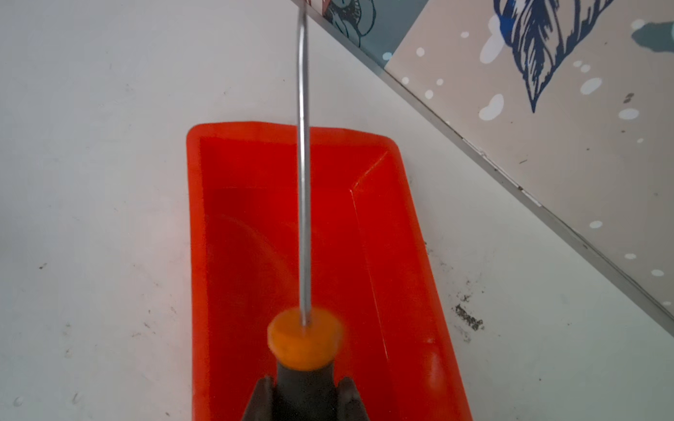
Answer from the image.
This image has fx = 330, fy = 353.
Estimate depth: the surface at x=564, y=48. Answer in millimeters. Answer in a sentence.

Along the camera's viewing axis, the surface at x=564, y=48 is 294 millimeters out.

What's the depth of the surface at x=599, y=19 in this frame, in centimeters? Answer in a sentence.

Along the camera's viewing axis, the surface at x=599, y=19 is 27.3 centimeters out.

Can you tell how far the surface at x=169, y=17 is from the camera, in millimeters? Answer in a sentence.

The camera is separated from the surface at x=169, y=17 by 259 millimeters.

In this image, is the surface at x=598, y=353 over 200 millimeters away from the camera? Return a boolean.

true

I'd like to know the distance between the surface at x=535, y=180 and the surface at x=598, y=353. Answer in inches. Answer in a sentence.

From the surface at x=535, y=180 to the surface at x=598, y=353 it is 6.3 inches.

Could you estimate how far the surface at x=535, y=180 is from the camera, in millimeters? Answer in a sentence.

Measured from the camera, the surface at x=535, y=180 is 374 millimeters away.

